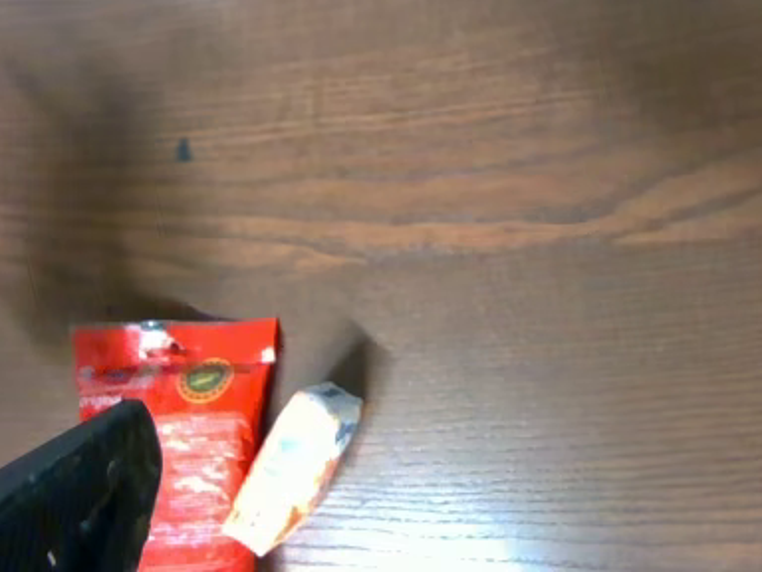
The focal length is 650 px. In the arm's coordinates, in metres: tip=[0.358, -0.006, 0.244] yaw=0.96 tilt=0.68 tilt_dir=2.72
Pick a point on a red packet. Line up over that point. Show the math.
Red packet: pixel (187, 366)
Going straight down, the gripper lands at: (543, 392)
Error right in the image ≈ -0.192 m
Error up in the image ≈ 0.012 m
Image right, in the arm's axes = (cos(yaw), sin(yaw)) = (cos(0.96), sin(0.96)) = (0.574, 0.819)
Image up, in the arm's axes = (-sin(yaw), cos(yaw)) = (-0.819, 0.574)
Move = error right · image right + error up · image up = -0.192 · (0.574, 0.819) + 0.012 · (-0.819, 0.574) = (-0.120, -0.150) m
Target = tip + move = (0.358, -0.006) + (-0.120, -0.150) = (0.238, -0.156) m
Distance to move = √((-0.120)² + (-0.150)²) = 0.192 m
Lined up before the move (within 0.02 m)? 0.192 ≥ 0.02, so no
